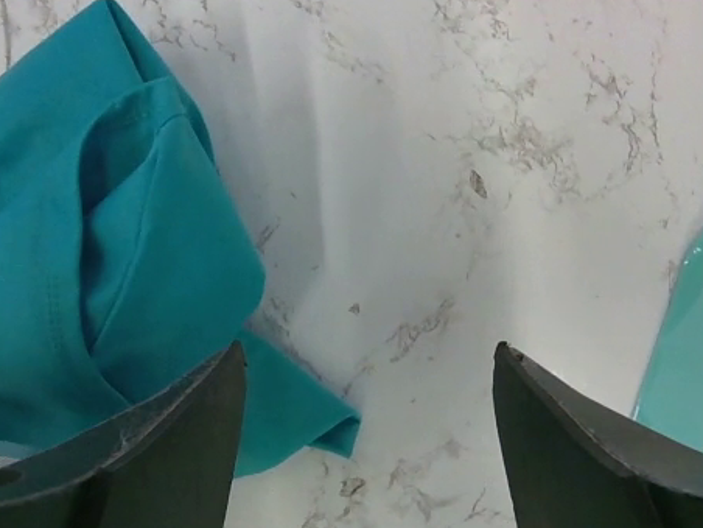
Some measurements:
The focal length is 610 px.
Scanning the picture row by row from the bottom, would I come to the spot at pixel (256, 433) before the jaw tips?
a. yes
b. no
a
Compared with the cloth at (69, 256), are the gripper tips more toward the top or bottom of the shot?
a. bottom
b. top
a
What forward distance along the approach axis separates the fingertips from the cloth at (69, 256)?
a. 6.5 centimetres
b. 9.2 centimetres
a
